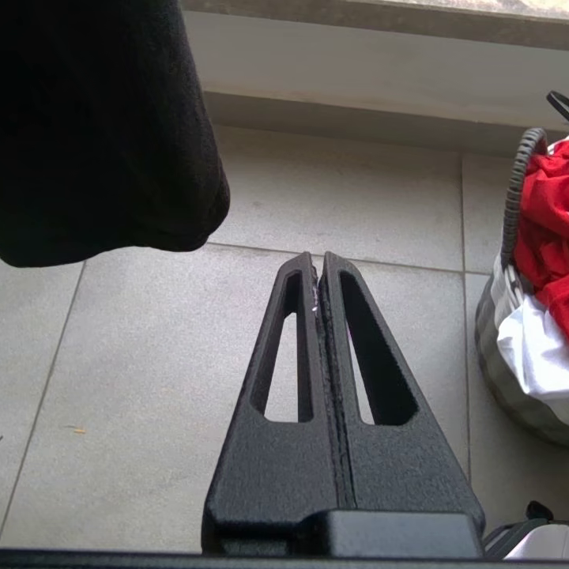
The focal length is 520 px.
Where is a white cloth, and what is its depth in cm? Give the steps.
Position in the image: (556, 376)
Opposite edges: (516, 377), (566, 340)
Apparent size = √((566 - 516)² + (377 - 340)²) = 62 px
Actual size ≈ 4.7 cm
Distance = focal length · actual size / apparent size = 520 · 4.7 / 62 = 39.4 cm
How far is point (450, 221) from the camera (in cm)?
83.6
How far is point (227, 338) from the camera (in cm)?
75.0
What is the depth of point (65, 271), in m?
0.787
